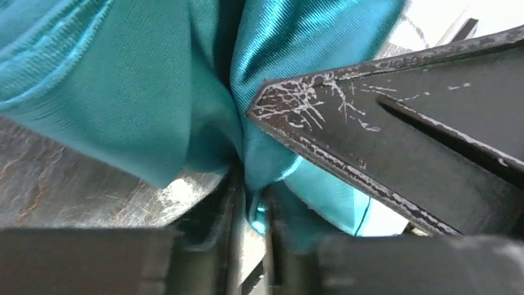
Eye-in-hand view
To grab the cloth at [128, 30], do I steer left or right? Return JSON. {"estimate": "left"}
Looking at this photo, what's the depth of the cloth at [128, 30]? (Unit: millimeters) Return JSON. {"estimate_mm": 75}
